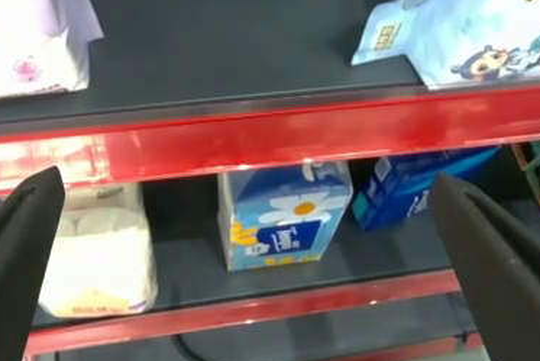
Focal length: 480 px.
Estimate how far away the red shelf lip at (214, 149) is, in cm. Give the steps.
True size ~ 3.6 cm
Edge pixels: (211, 116), (216, 171)
Apparent size = sqrt((216 - 211)**2 + (171 - 116)**2) = 55 px
Distance from the camera = focal length * true size / apparent size = 480 * 3.6 / 55 = 31.4 cm
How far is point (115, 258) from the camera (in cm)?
54.9
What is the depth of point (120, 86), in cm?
29.7
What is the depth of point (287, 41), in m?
0.316
